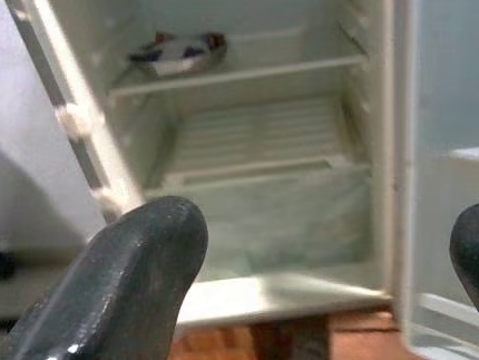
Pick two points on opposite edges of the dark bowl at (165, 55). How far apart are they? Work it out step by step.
Physical span ≈ 14.4 cm
Opposite edges: (128, 56), (224, 54)
Apparent span = √((224 - 128)² + (56 - 54)²) = 96 px
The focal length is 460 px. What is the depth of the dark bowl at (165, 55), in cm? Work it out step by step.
Distance = focal length × physical span / apparent span = 460 × 14.4 / 96 = 69.0 cm
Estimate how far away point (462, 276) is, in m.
0.100
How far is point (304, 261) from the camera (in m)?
0.843
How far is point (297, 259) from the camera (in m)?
0.840
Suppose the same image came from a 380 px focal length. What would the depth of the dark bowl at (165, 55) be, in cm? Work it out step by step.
Distance = focal length × physical span / apparent span = 380 × 14.4 / 96 = 57.0 cm
